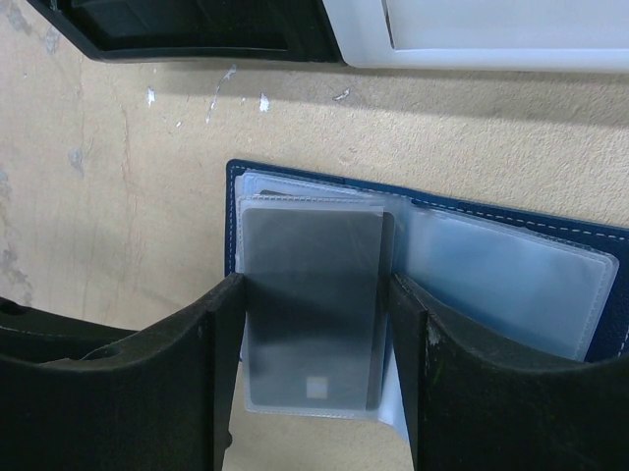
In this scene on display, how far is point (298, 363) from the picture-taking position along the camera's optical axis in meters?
0.153

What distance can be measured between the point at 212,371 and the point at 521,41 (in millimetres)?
106

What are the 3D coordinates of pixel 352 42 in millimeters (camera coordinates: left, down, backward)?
(-8, -52, -101)

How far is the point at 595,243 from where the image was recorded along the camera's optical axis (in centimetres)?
11.6

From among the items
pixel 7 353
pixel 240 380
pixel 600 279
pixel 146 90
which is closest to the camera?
pixel 600 279

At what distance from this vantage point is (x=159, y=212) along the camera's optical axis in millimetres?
213

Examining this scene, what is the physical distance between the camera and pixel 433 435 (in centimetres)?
8.8

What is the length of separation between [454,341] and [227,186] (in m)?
0.134

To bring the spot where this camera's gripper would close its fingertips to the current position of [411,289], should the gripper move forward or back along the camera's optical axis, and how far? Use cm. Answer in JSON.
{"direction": "back", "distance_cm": 2.7}

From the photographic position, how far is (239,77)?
0.164m

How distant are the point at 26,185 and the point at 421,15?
1.010 ft

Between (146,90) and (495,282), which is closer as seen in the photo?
(495,282)

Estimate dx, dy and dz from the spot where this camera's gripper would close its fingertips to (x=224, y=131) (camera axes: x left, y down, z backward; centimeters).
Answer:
(4.3, -6.6, -2.7)

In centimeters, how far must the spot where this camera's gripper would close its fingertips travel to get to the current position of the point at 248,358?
4.2

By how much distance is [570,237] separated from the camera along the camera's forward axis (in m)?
0.119

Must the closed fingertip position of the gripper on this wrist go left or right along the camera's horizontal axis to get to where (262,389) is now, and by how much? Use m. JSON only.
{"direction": "left", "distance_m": 0.023}

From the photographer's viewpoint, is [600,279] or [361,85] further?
[361,85]

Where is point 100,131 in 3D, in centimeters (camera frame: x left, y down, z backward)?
(12.7, -6.3, -22.1)

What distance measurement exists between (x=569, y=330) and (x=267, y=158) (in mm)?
129

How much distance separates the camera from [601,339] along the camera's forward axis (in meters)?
0.119

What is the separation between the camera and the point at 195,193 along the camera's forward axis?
196 mm

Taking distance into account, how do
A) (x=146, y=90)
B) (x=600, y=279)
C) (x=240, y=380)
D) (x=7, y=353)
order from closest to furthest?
(x=600, y=279)
(x=7, y=353)
(x=146, y=90)
(x=240, y=380)

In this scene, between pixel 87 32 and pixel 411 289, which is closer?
pixel 411 289

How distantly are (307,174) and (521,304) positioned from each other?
0.093 metres

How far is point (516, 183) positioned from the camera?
12.3 cm

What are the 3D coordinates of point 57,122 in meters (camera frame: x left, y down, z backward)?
(0.166, -0.075, -0.240)

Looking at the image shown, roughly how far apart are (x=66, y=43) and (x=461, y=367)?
0.855 feet
